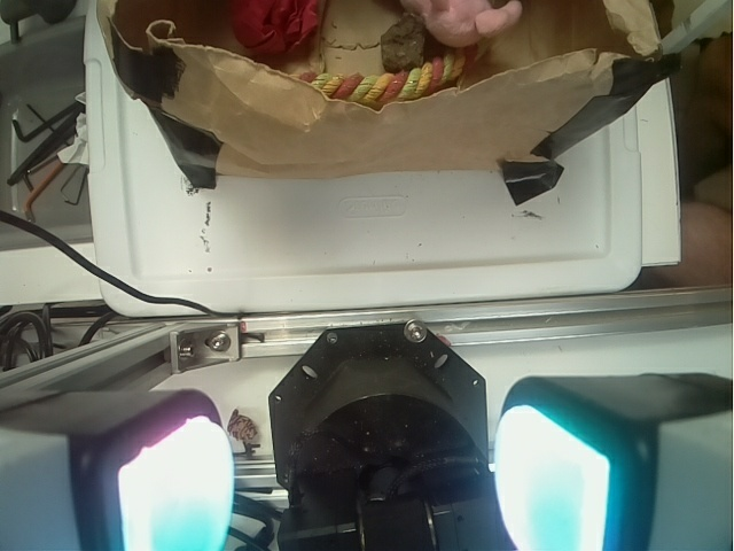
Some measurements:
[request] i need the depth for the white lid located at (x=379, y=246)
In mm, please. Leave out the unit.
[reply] 294
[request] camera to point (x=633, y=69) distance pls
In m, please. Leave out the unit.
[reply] 0.137
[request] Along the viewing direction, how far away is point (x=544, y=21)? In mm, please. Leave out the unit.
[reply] 258
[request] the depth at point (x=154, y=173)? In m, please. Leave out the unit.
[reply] 0.297
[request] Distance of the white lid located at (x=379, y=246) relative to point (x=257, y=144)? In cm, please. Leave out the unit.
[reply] 14.4
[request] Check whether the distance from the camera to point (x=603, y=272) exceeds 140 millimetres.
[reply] yes
